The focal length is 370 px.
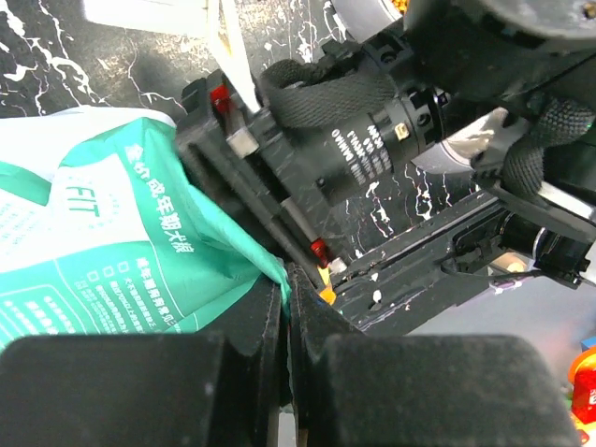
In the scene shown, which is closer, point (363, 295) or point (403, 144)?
point (403, 144)

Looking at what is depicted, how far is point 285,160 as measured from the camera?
13.5 cm

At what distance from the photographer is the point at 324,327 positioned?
0.082 metres

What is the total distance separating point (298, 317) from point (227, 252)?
0.260 ft

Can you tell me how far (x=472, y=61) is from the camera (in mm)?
112

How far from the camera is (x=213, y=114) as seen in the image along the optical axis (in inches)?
5.19

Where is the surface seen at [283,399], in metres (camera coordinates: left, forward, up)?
(0.004, 0.099, -0.048)

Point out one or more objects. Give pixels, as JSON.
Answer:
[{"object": "bag", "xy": [93, 233]}]

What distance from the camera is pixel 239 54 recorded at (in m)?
0.123

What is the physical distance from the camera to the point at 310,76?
0.155 m

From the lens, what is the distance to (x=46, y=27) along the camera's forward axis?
278 mm

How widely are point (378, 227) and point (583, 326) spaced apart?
1.791ft

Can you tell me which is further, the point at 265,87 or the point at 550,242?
the point at 550,242

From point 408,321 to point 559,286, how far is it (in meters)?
0.317

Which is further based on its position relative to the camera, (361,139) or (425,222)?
(425,222)

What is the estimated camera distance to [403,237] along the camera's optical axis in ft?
1.550

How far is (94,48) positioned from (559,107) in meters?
0.322

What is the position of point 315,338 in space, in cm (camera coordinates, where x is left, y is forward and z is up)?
(-0.4, 7.4, -2.3)
